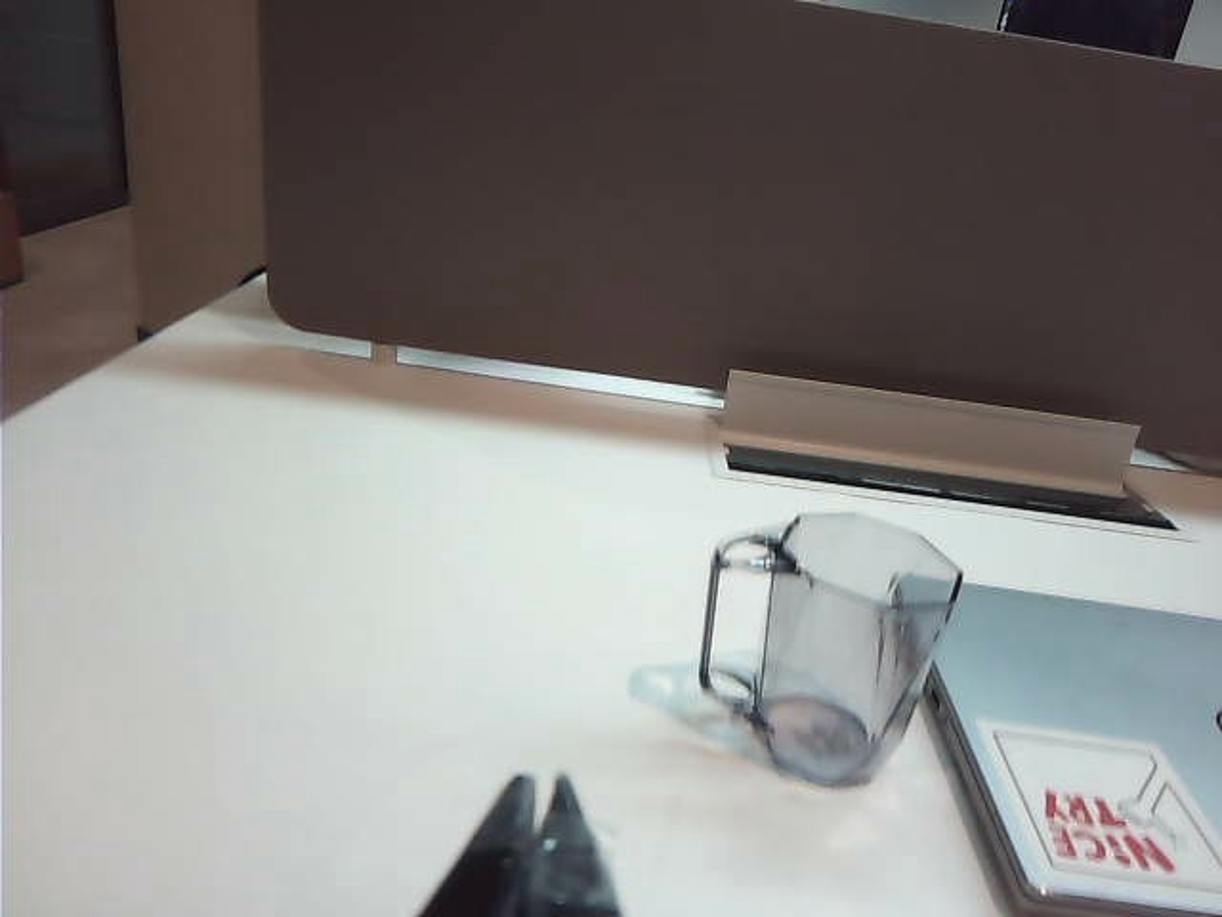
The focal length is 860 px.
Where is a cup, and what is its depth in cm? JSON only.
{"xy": [844, 648], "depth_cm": 36.3}
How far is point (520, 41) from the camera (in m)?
0.676
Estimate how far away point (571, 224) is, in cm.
73.7
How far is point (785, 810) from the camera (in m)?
0.380
